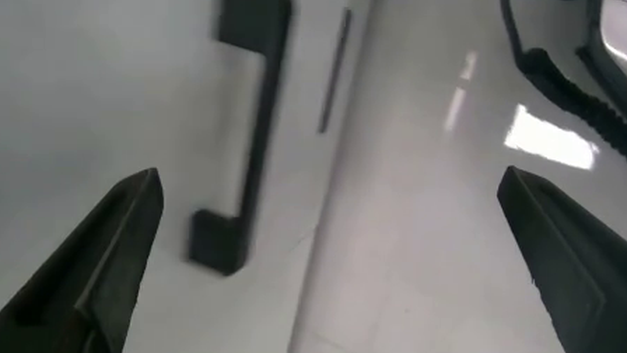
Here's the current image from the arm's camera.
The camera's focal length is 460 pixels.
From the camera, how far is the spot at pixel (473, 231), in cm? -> Roughly 56 cm.
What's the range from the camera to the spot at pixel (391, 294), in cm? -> Roughly 60 cm.
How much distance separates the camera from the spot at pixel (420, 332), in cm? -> Roughly 61 cm.
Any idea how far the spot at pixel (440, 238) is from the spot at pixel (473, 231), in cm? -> Roughly 4 cm.
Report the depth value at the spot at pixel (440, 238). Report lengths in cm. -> Roughly 57 cm.
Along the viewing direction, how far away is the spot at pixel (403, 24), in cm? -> Roughly 54 cm.
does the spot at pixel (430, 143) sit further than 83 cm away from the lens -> No.
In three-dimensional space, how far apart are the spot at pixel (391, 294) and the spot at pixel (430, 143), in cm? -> Roughly 20 cm.
